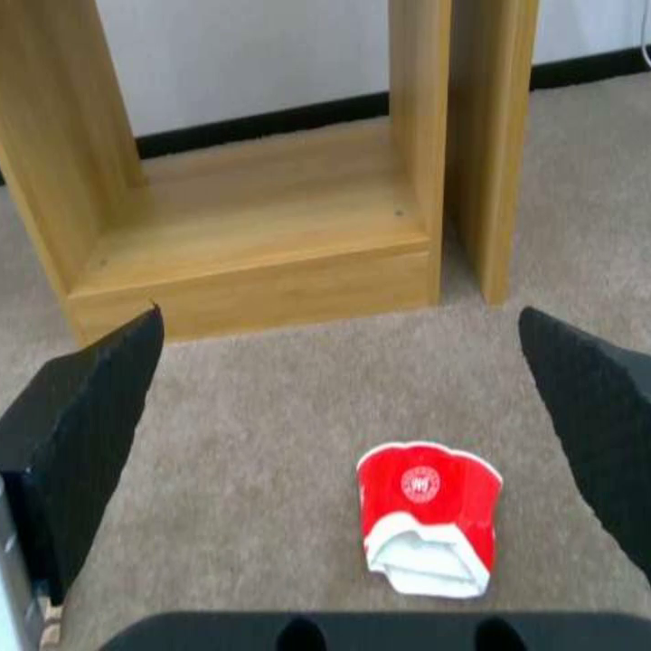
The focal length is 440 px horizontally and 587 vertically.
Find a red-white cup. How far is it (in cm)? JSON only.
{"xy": [429, 494], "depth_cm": 42.8}
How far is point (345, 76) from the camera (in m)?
1.15
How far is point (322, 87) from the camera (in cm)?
116.3
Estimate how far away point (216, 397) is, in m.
0.62
